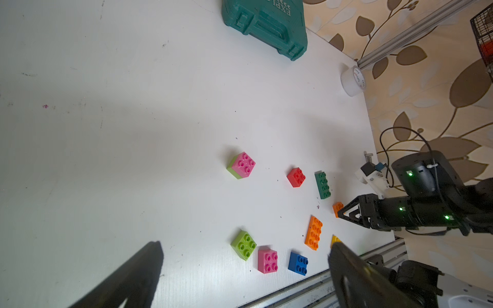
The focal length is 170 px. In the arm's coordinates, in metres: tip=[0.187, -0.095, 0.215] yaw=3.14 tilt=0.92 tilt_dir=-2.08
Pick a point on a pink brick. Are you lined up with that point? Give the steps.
Pink brick: at (267, 256)
Where the gripper would land if it went straight down: (171, 225)
Gap right in the picture ~ 0.167 m
Gap up in the picture ~ -0.055 m
Picture right, in the arm's axes = (cos(yaw), sin(yaw)) = (cos(3.14), sin(3.14)) = (-1.000, 0.002)
Picture up, in the arm's axes = (-sin(yaw), cos(yaw)) = (-0.002, -1.000)
Move = gap right * picture right + gap up * picture up = 0.167 * (-1.000, 0.002) + (-0.055) * (-0.002, -1.000) = (-0.167, 0.055) m
Goal = tip + move = (0.187, -0.095) + (-0.167, 0.055) = (0.020, -0.040) m
Distance to move = sqrt((-0.167)**2 + 0.055**2) = 0.176 m
Lined up (within 0.02 m)? 0.176 >= 0.02, so no
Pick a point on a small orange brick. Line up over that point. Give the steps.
Small orange brick: at (314, 232)
Where the gripper would land if it went straight down: (171, 225)
Gap right in the picture ~ 0.312 m
Gap up in the picture ~ -0.027 m
Picture right, in the arm's axes = (cos(yaw), sin(yaw)) = (cos(3.14), sin(3.14)) = (-1.000, 0.002)
Picture up, in the arm's axes = (-sin(yaw), cos(yaw)) = (-0.002, -1.000)
Move = gap right * picture right + gap up * picture up = 0.312 * (-1.000, 0.002) + (-0.027) * (-0.002, -1.000) = (-0.312, 0.028) m
Goal = tip + move = (0.187, -0.095) + (-0.312, 0.028) = (-0.125, -0.067) m
Distance to move = sqrt((-0.312)**2 + 0.028**2) = 0.313 m
Lined up before moving (within 0.02 m)? 0.313 >= 0.02, so no
